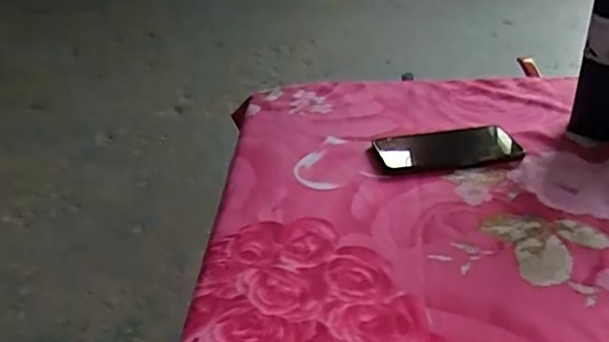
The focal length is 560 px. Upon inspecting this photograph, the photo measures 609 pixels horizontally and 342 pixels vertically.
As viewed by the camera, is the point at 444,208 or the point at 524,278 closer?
the point at 524,278

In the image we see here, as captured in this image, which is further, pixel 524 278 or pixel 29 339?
pixel 29 339

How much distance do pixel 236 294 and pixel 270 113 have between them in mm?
328

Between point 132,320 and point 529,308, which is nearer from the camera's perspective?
point 529,308

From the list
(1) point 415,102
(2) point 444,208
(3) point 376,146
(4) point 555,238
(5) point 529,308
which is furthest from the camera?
(1) point 415,102

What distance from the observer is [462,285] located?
1.516 ft

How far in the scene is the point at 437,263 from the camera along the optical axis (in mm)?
487

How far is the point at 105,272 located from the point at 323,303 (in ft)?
3.293

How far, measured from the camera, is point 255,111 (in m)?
0.759

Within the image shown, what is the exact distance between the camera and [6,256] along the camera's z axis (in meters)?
1.499

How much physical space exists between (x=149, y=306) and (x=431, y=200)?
2.633 feet

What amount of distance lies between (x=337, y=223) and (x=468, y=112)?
28.3 centimetres

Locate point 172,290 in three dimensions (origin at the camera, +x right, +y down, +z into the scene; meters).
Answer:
(-0.308, 0.278, 1.299)

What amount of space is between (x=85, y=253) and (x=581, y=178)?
1144 mm

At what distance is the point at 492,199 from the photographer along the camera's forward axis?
0.559 metres

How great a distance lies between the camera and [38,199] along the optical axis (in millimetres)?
1482

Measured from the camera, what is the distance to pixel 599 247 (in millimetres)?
496

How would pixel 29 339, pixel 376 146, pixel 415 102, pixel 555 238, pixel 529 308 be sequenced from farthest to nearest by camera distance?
pixel 29 339 > pixel 415 102 > pixel 376 146 > pixel 555 238 > pixel 529 308

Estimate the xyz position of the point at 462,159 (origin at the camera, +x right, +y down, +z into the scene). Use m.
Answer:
(0.173, -0.012, 0.614)

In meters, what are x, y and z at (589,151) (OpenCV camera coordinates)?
(0.318, -0.021, 0.621)

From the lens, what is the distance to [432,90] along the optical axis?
29.90 inches

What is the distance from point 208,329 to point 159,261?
927 millimetres

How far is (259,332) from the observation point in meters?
0.435
